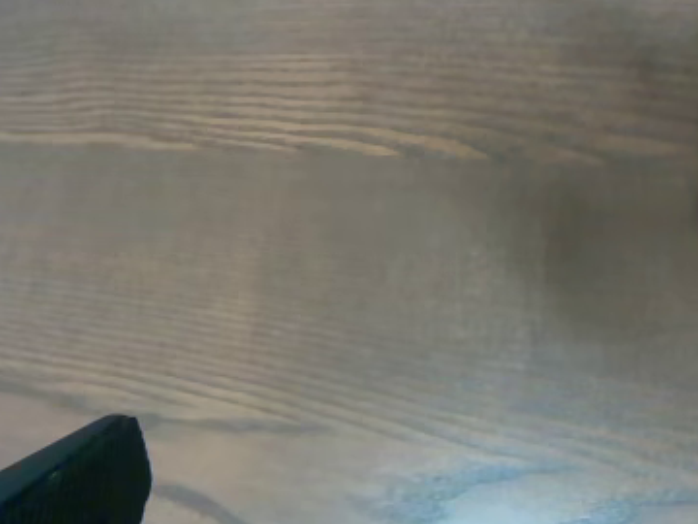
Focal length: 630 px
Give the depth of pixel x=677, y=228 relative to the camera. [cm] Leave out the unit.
34.8

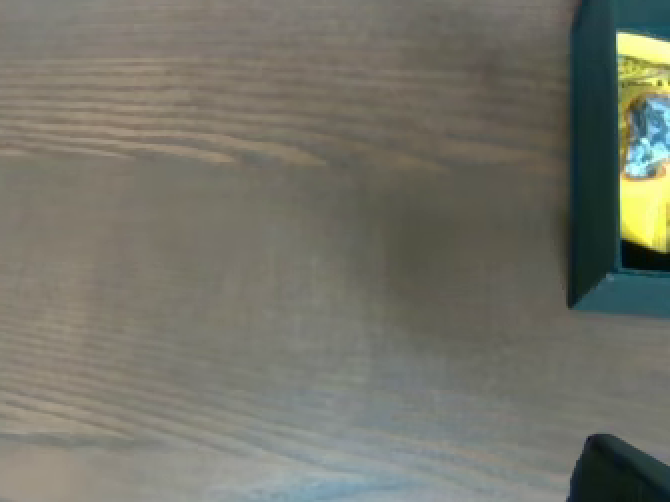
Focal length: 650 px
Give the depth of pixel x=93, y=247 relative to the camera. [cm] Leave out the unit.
42.0

